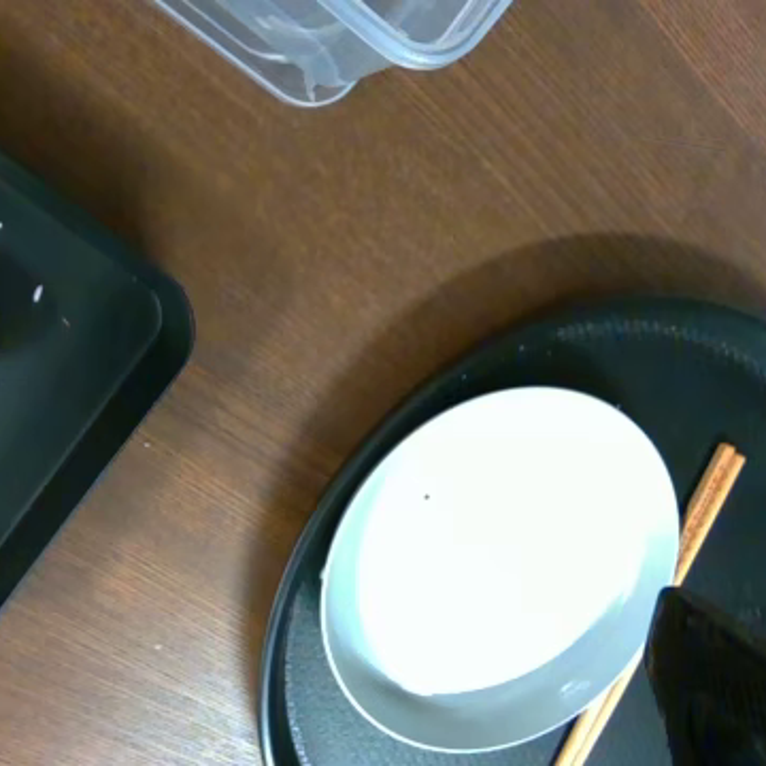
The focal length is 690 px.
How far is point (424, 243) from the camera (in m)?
0.30
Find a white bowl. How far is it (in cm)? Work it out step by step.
Position in the image: (503, 554)
Edge pixels: (359, 710), (640, 428)
Apparent size = sqrt((640 - 359)^2 + (710 - 428)^2) = 398 px
True size: about 19.0 cm
Depth = focal length * true size / apparent size = 690 * 19.0 / 398 = 32.9 cm
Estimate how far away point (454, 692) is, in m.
0.35
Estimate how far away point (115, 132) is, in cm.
26.4
